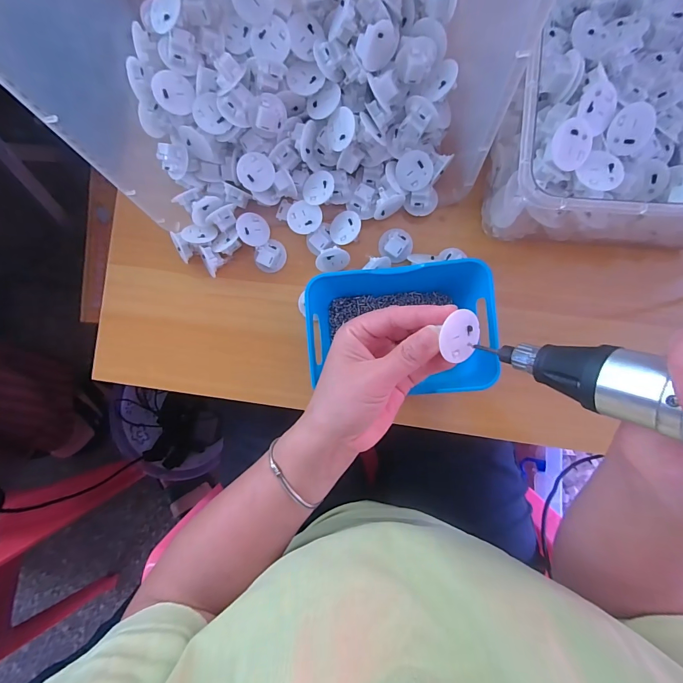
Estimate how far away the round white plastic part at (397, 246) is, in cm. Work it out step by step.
Edge pixels: (395, 228), (396, 264)
Real size ≈ 3.5 cm
Apparent size = √((396 - 395)² + (264 - 228)²) = 36 px
Focal length ≈ 360 px
Distance = focal length × real size / apparent size = 360 × 3.5 / 36 = 35.0 cm
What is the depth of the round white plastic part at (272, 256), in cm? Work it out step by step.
Edge pixels: (270, 239), (270, 273)
Real size ≈ 3.5 cm
Apparent size = 273 - 239 = 34 px
Distance = focal length × real size / apparent size = 360 × 3.5 / 34 = 37.1 cm
